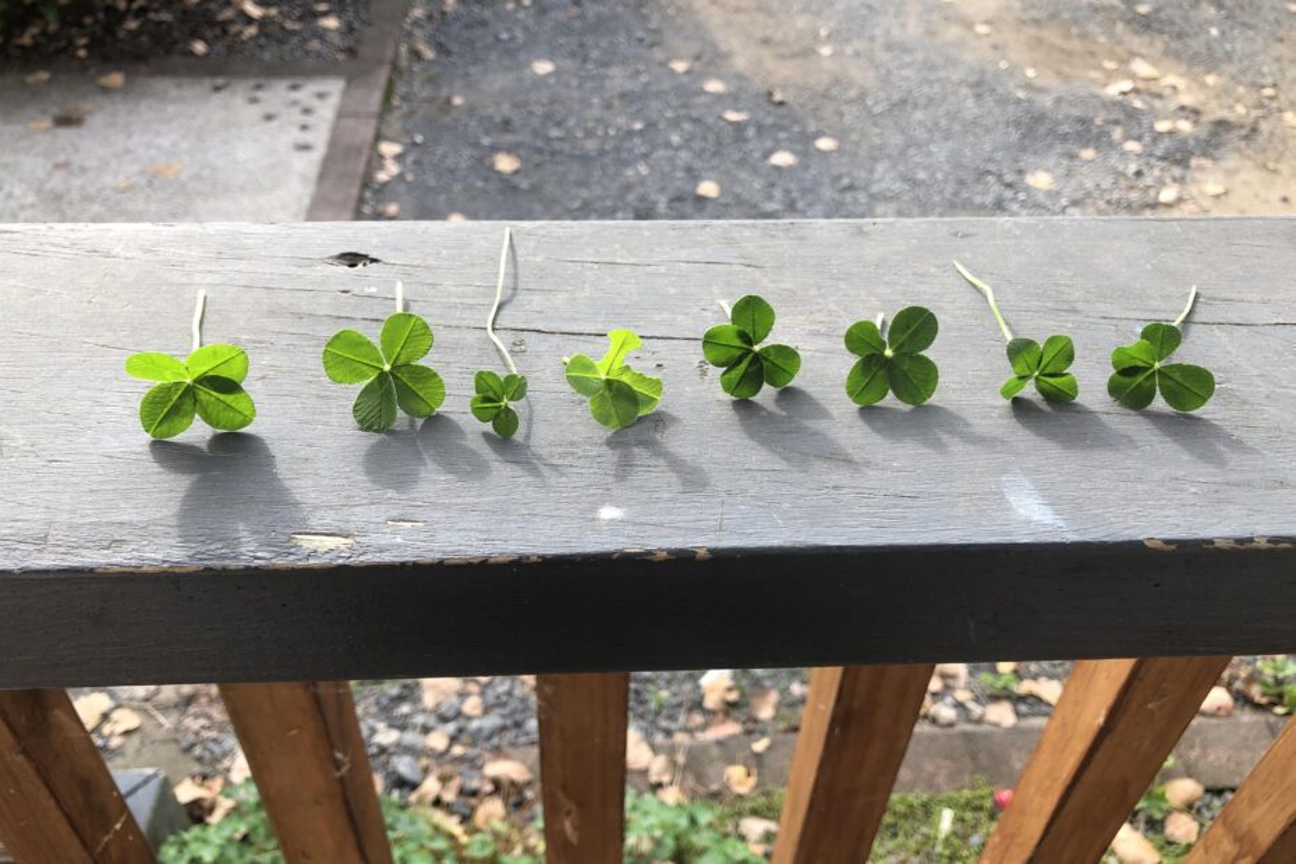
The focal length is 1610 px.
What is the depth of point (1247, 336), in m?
0.608
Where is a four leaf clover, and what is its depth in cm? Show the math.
Position in the image: (194, 390)
Edge pixels: (127, 374), (245, 390)
Apparent size = √((245 − 127)² + (390 − 374)²) = 119 px
True size ≈ 4.1 cm
Distance = focal length × true size / apparent size = 1610 × 4.1 / 119 = 55.5 cm
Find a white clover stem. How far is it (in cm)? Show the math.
Position in the image: (498, 300)
Edge pixels: (505, 229), (509, 369)
Apparent size = √((509 − 505)² + (369 − 229)²) = 140 px
True size ≈ 5.5 cm
Distance = focal length × true size / apparent size = 1610 × 5.5 / 140 = 63.2 cm
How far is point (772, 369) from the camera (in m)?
0.575
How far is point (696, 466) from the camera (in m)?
0.557
